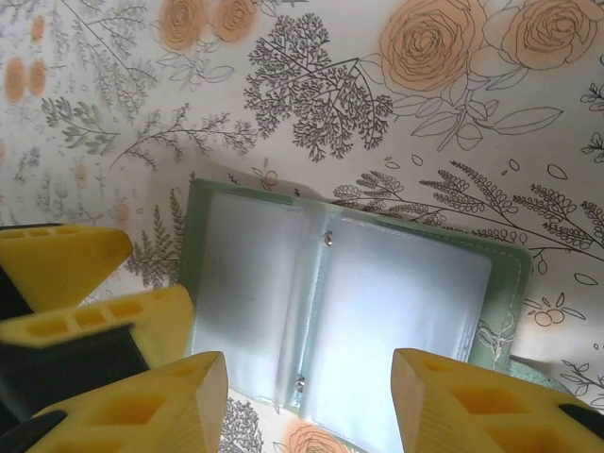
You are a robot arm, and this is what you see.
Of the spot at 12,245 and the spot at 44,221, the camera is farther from the spot at 44,221.
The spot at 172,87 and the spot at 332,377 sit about 186 millimetres from each other.
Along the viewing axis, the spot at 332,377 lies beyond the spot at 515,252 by 39 millimetres.
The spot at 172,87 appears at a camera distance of 220 millimetres.
